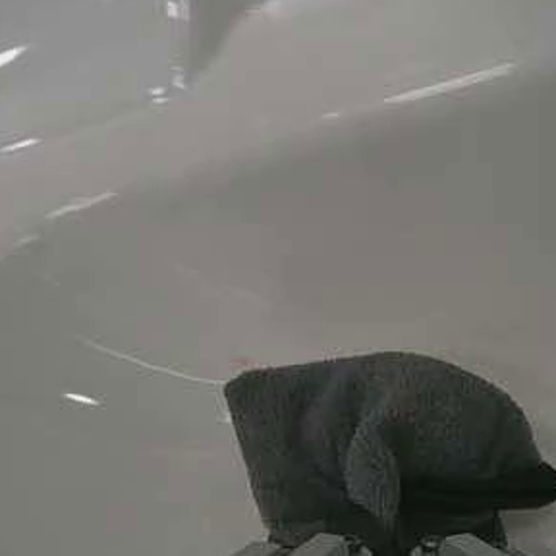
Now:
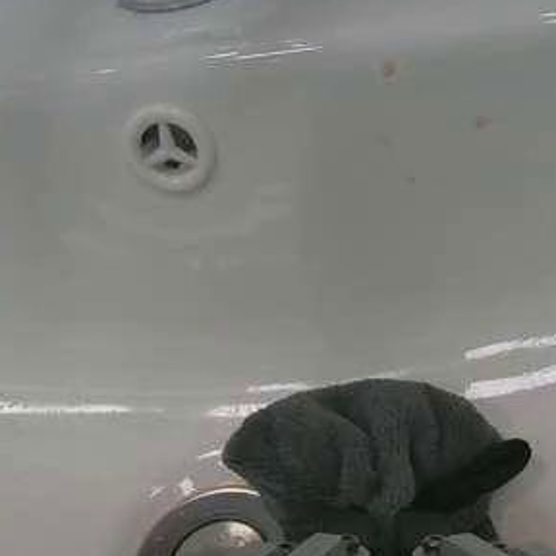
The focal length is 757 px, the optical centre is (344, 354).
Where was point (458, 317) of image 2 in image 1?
out of view
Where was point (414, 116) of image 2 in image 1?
out of view
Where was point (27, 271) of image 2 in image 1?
[551, 265]
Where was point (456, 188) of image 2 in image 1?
out of view
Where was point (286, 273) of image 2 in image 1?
out of view
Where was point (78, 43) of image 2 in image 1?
out of view
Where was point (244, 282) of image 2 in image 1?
out of view
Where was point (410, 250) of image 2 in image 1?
out of view
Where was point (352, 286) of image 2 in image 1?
out of view
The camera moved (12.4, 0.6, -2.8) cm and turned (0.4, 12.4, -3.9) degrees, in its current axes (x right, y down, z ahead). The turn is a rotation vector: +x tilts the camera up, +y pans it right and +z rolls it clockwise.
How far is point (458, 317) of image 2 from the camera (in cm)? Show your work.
Match in image 1: out of view, so can't triangulate
Depth by eye ~ 25.4 cm
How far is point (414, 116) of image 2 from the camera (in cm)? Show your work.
Match in image 1: out of view, so can't triangulate
Depth by eye ~ 22.0 cm
